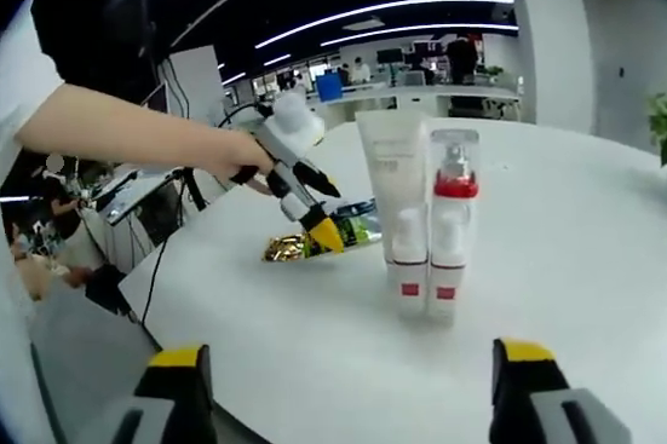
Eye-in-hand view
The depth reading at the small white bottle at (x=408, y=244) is eighteen centimetres.
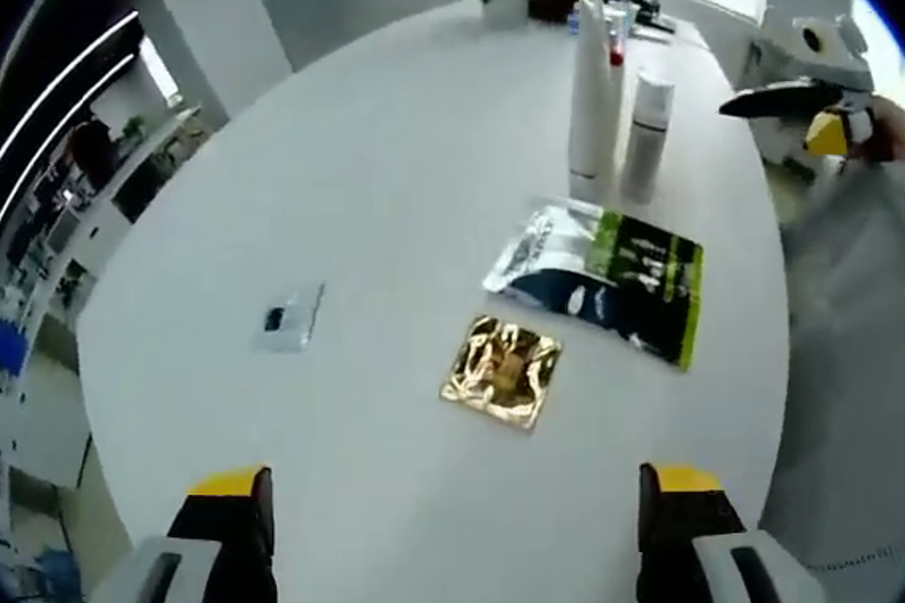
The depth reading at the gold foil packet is twenty-one centimetres.
